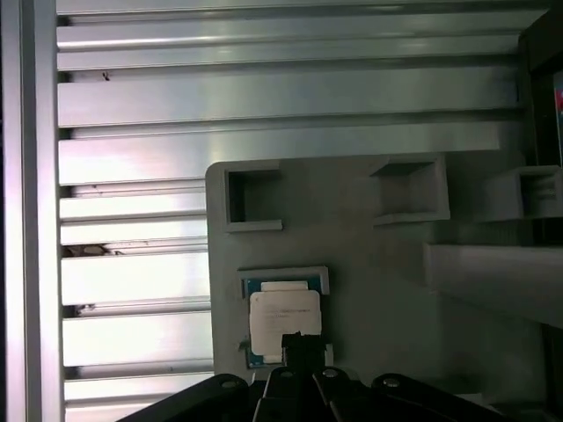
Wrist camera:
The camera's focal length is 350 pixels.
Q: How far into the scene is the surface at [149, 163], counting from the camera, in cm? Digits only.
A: 23.4
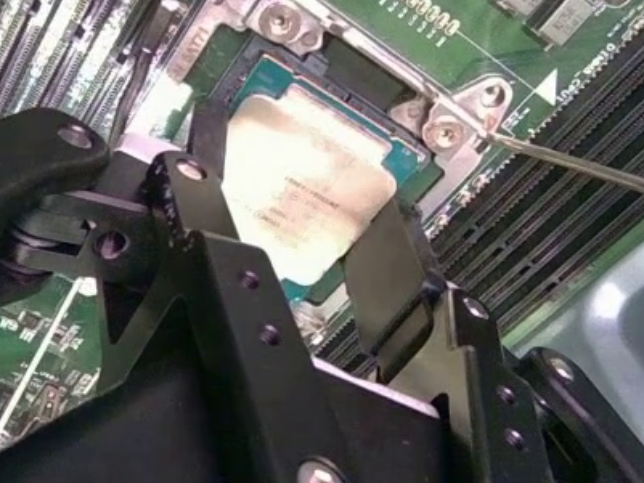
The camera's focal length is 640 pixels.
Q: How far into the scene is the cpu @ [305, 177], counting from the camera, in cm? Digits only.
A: 15.2
